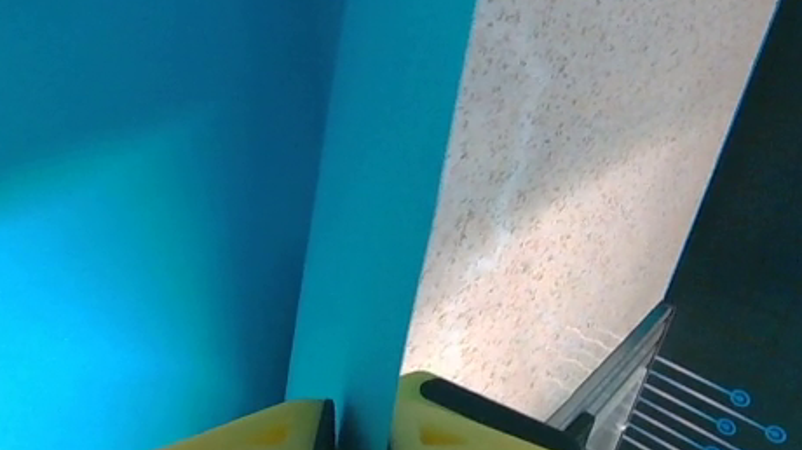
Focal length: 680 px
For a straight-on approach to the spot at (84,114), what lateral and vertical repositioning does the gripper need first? Left by 4.3 cm, then up by 3.4 cm
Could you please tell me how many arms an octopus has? Eight arms.
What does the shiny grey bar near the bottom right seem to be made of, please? It seems to be metal.
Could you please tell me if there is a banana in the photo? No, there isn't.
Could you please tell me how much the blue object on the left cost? I'm sorry, but the photo doesn't show what the blue object cost.
